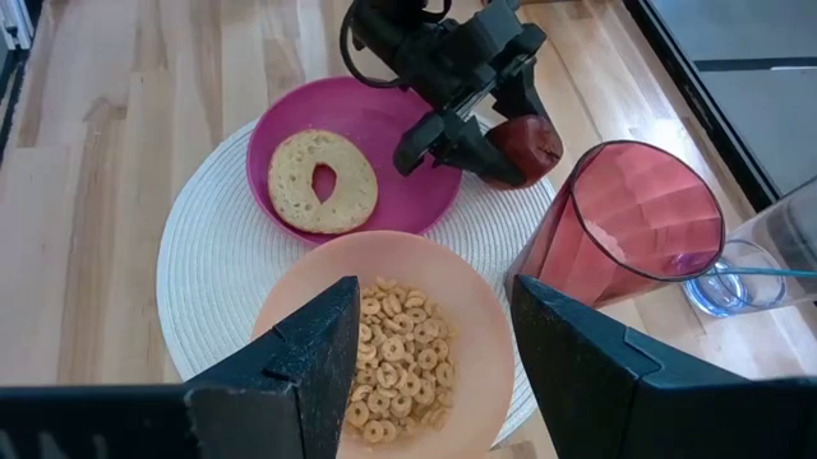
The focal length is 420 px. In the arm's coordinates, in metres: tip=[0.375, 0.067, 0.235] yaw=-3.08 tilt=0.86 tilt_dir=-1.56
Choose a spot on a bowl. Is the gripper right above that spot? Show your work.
Bowl: at (387, 347)
Where the gripper would land: (406, 401)
Gap right in the image ≈ -0.015 m
Gap up in the image ≈ 0.036 m
Image right, in the arm's axes = (cos(yaw), sin(yaw)) = (cos(-3.08), sin(-3.08)) = (-0.998, -0.062)
Image up, in the arm's axes = (-sin(yaw), cos(yaw)) = (0.062, -0.998)
Move = gap right · image right + gap up · image up = -0.015 · (-0.998, -0.062) + 0.036 · (0.062, -0.998) = (0.017, -0.035) m
New position = tip + move = (0.375, 0.067) + (0.017, -0.035) = (0.392, 0.032) m
Length of the move = √(0.017² + (-0.035)²) = 0.039 m
Lined up (within 0.02 m)? 0.039 ≥ 0.02, so no
